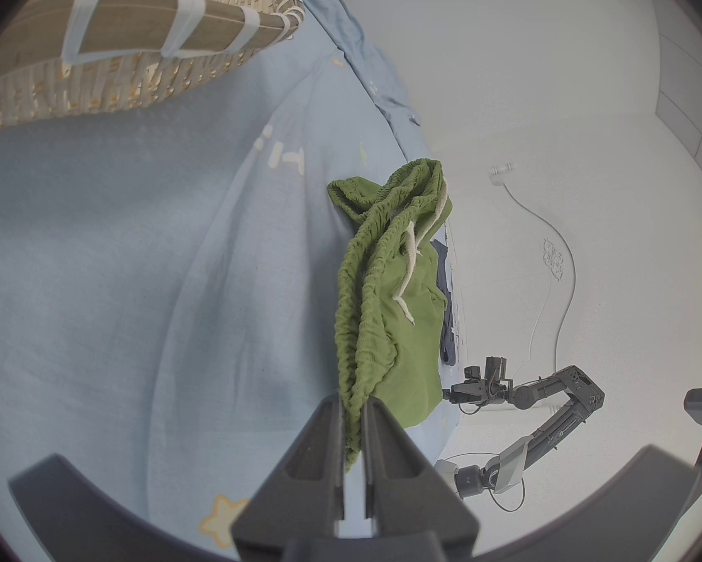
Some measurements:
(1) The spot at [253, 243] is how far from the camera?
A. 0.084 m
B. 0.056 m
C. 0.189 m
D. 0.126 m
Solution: D
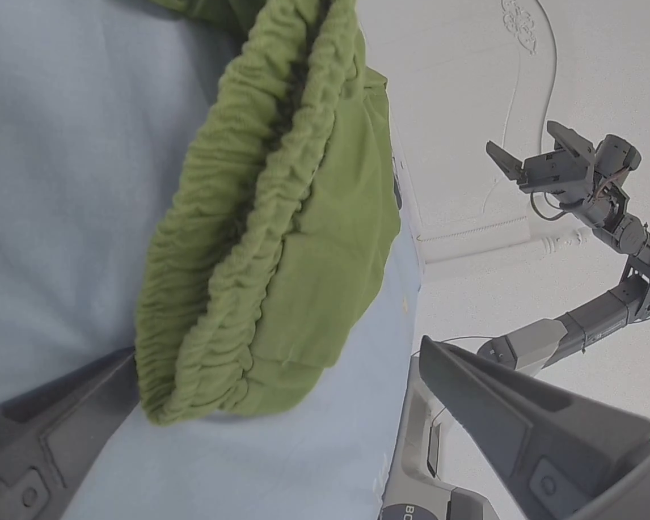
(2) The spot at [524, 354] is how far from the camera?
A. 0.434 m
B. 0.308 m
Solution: A
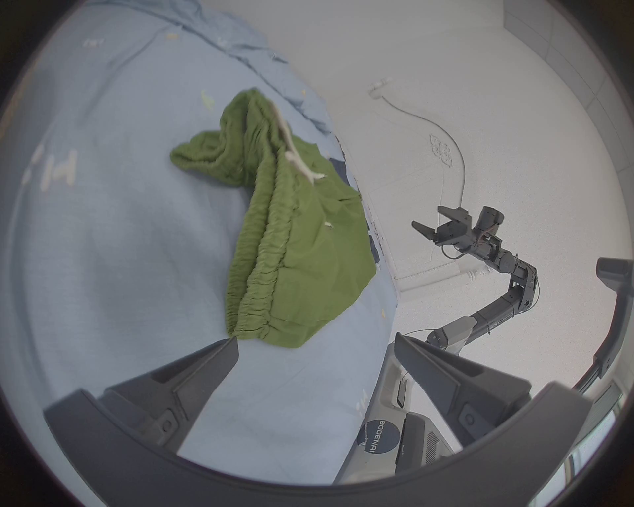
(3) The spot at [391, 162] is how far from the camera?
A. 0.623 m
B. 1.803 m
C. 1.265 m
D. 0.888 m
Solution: D
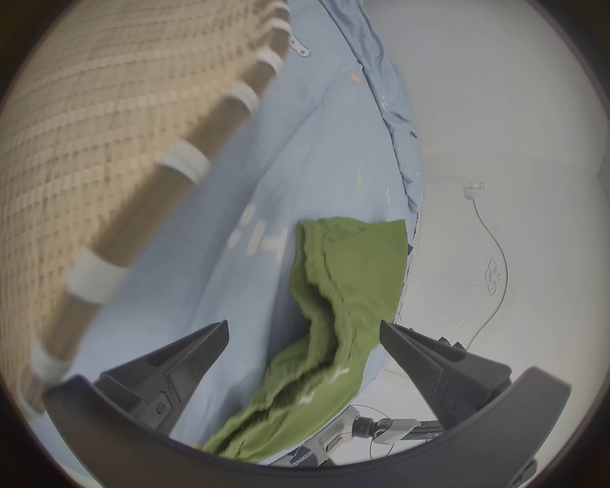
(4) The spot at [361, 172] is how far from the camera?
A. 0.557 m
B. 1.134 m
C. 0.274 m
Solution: C
